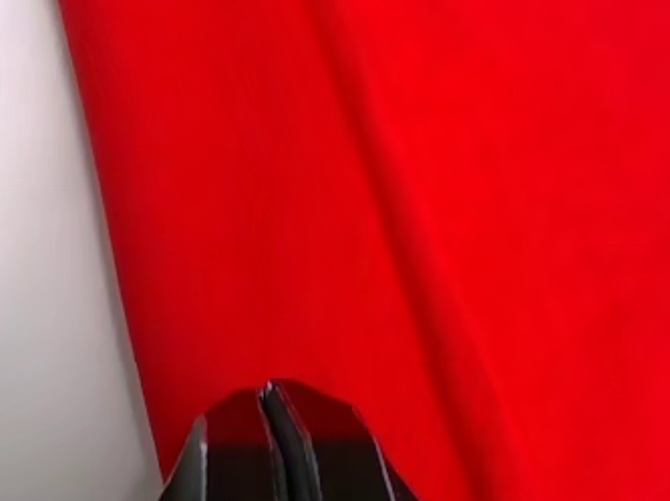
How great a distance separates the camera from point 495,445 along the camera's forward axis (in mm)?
107

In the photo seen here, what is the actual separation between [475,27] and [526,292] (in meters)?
0.05

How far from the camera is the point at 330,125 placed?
0.427ft

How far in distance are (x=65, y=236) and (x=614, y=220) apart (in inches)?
3.38

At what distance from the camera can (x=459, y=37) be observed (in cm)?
14.8

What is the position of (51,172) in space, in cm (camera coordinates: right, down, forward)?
(-4.4, -1.2, 12.1)

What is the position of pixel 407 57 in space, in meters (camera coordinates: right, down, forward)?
(0.012, -0.033, 0.141)

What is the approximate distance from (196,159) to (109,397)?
0.04m

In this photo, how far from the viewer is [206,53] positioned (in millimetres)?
135

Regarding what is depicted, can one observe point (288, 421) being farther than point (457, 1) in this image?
No

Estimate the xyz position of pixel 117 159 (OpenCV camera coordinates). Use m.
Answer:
(-0.034, -0.014, 0.122)

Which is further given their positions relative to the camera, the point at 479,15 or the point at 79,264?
the point at 479,15

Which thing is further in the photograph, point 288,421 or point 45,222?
point 45,222

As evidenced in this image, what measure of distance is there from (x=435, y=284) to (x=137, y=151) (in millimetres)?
50

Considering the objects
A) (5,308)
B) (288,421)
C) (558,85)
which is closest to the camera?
(288,421)

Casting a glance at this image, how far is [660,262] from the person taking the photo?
0.432 ft

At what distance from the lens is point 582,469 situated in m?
0.11

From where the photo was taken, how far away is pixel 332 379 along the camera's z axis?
0.353ft

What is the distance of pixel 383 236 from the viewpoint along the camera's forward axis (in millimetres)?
122

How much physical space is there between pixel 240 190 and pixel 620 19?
81 millimetres

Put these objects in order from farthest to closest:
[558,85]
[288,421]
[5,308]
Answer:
[558,85] > [5,308] > [288,421]

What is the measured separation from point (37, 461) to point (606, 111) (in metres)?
0.11

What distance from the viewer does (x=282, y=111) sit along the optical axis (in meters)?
0.13
